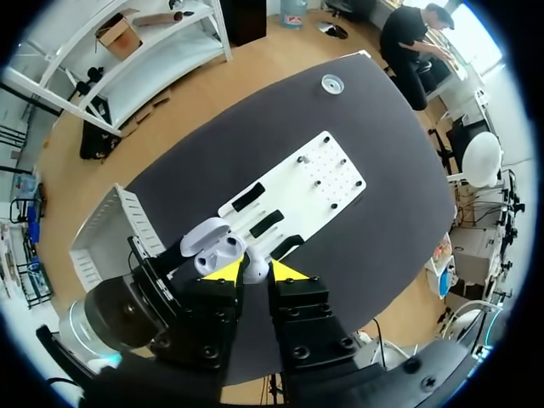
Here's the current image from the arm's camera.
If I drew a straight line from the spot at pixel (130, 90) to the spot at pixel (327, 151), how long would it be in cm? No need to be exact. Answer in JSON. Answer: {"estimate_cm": 162}
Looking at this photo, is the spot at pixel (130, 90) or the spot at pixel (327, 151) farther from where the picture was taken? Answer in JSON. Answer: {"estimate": "spot at pixel (130, 90)"}
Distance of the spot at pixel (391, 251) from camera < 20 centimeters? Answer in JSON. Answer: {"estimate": false}
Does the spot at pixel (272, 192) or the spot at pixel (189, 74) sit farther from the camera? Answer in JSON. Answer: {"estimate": "spot at pixel (189, 74)"}
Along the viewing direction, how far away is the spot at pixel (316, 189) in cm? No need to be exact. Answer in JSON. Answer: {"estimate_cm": 36}
